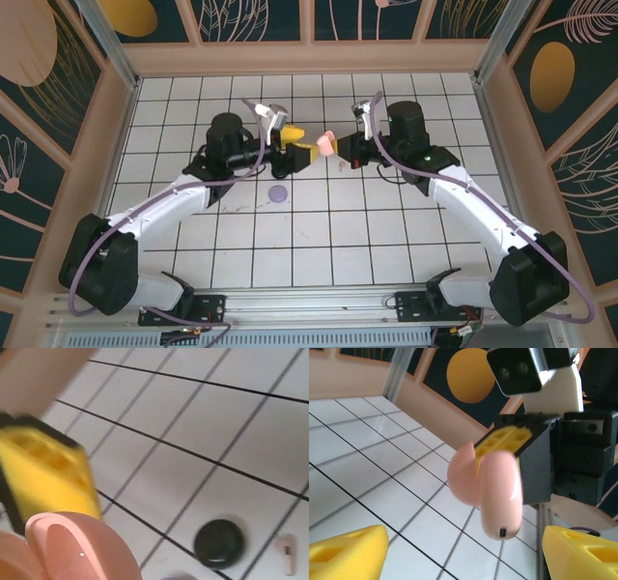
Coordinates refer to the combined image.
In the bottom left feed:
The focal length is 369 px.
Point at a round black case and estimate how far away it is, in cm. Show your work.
Position in the image: (219, 543)
Edge pixels: (200, 562), (237, 526)
Span in pixels = √((237 - 200)² + (562 - 526)²) = 52 px
Real span ≈ 4.8 cm
Distance from the camera = focal length · real span / span in pixels = 369 · 4.8 / 52 = 34.1 cm
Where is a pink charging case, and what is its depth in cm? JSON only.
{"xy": [26, 579], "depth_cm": 8.5}
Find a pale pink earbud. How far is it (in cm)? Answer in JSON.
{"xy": [286, 554], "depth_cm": 30.5}
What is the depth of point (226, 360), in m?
0.486
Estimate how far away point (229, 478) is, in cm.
39.0
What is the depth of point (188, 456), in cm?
43.9
